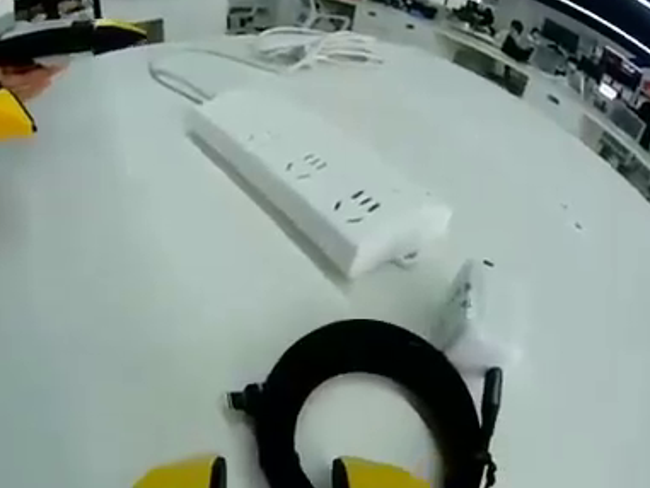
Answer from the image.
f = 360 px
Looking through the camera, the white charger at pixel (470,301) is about 6.1 inches away.
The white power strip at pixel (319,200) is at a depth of 8.2 inches.
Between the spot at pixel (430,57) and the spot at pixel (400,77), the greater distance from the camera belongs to the spot at pixel (430,57).
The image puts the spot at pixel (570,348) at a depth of 7.9 inches.
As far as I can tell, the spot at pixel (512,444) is 5.6 inches from the camera.
